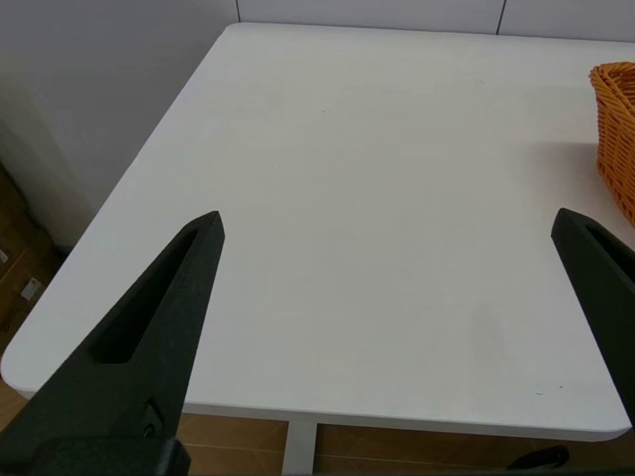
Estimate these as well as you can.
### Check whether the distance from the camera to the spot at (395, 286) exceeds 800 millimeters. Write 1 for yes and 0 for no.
0

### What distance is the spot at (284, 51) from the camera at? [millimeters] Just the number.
614

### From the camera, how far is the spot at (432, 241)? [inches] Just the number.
14

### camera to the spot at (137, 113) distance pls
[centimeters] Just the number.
85

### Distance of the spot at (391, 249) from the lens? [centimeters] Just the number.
36

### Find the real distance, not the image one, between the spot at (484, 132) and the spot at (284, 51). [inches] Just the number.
12

